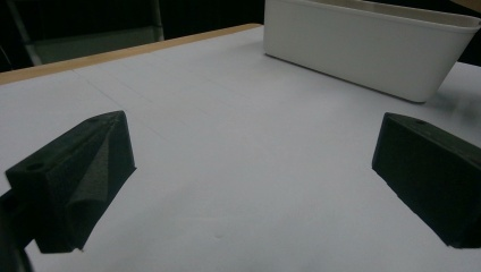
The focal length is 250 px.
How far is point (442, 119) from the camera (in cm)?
29.7
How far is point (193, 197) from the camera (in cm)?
18.0
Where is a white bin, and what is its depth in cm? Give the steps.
Location: (368, 51)
Opposite edges: (265, 33), (456, 60)
Size in the image = √((456 - 265)² + (60 - 33)²) = 193 px
True size ≈ 25.5 cm
Depth = focal length × true size / size in the image = 250 × 25.5 / 193 = 33.0 cm
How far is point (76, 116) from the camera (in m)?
0.254
